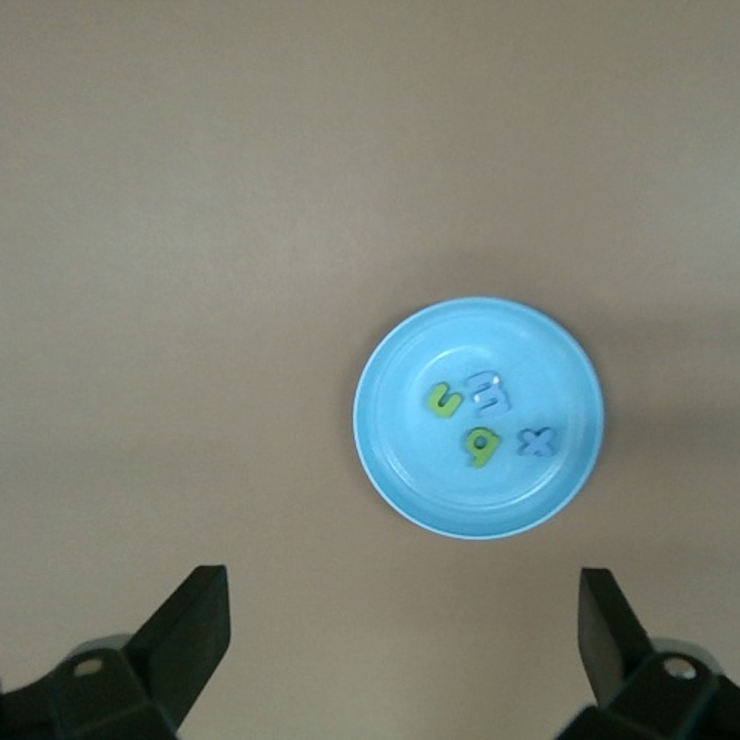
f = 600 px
(1) The gripper should point straight at the blue plate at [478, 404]. How far must it move in each in-plane direction? (in m) Leave out the unit. Positive means right and up.
Solution: 0.041, 0.010
(2) Along the gripper's pointing direction, would the blue plate lie beyond a 0.84 meters advance? Yes or no?
Solution: No
